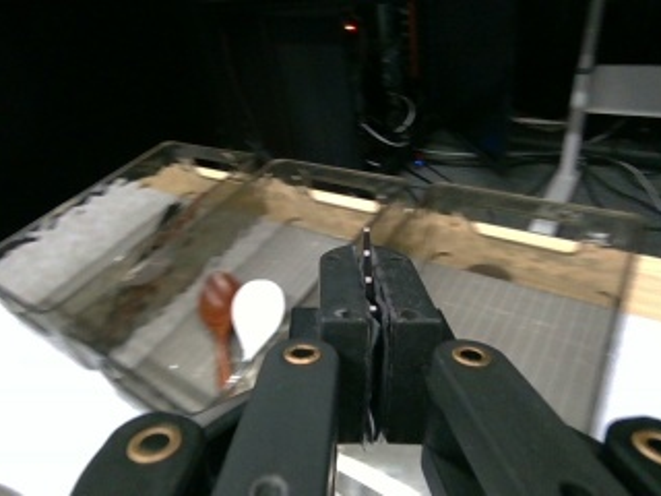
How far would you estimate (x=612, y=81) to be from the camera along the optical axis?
1517mm

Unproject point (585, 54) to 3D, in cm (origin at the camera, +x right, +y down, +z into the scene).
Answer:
(77.1, -58.5, 137.6)

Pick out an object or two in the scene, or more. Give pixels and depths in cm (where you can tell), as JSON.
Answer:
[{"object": "slim metal utensil", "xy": [368, 249]}, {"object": "brown spoon", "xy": [219, 300], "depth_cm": 39.6}, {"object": "white spoon", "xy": [255, 308], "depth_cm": 38.2}]

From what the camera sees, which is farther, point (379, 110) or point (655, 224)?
point (379, 110)

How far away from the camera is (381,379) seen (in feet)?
0.269

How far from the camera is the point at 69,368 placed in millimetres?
391

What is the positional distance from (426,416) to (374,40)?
5.953 feet

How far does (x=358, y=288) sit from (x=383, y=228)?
10.97 inches

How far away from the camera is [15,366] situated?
1.328 feet

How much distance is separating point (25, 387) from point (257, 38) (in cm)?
122.1

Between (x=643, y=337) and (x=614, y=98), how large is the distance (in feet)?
4.642

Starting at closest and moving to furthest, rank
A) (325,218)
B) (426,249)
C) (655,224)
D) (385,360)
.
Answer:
(385,360) → (426,249) → (325,218) → (655,224)

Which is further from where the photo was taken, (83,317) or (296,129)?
(296,129)

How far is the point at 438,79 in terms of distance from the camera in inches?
66.17

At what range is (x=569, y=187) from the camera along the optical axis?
1.526 meters

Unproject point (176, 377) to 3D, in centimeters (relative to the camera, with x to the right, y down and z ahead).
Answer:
(-12.6, 10.6, 36.2)

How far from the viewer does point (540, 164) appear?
166.4cm

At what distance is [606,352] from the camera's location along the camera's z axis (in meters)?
0.297
